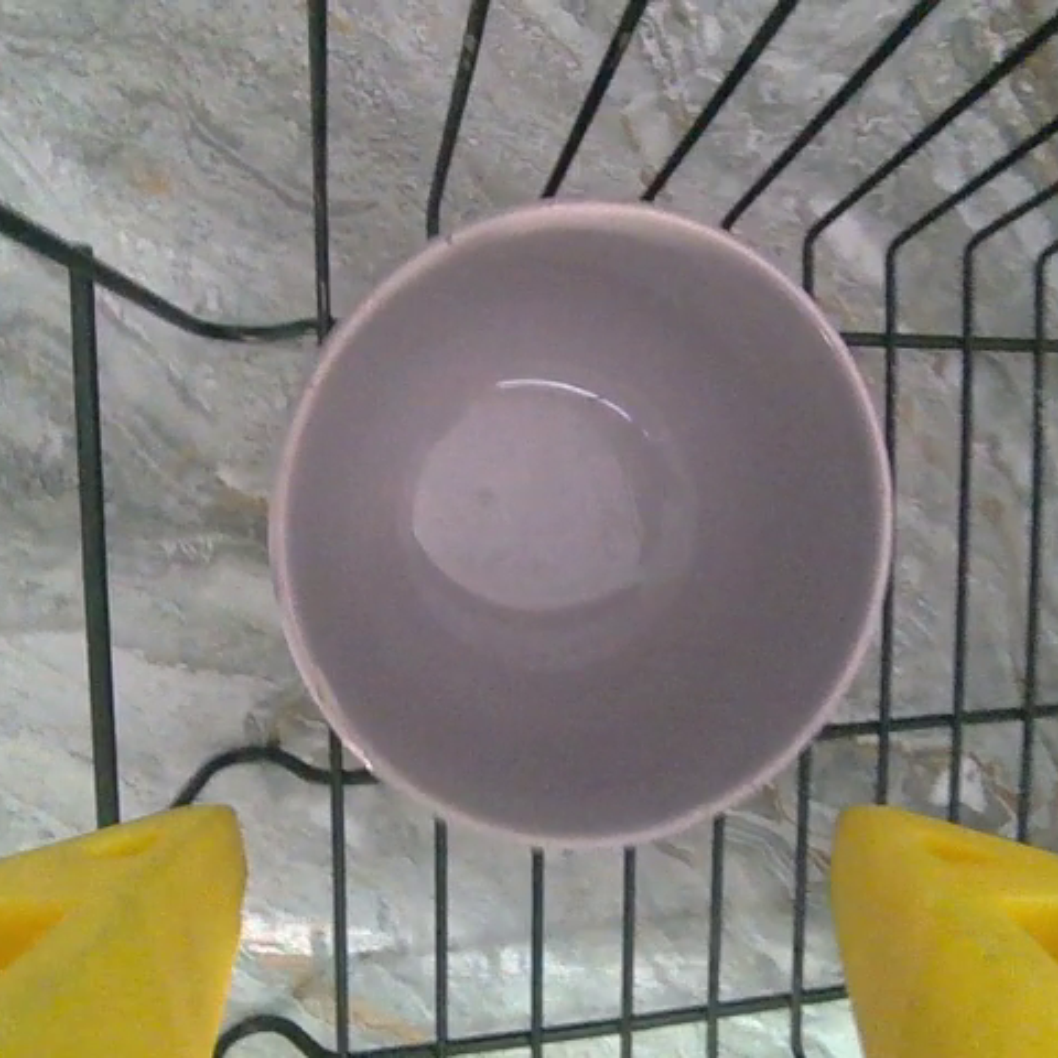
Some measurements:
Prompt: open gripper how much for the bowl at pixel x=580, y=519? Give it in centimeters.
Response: 11.3

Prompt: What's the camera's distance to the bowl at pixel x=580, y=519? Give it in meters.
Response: 0.244

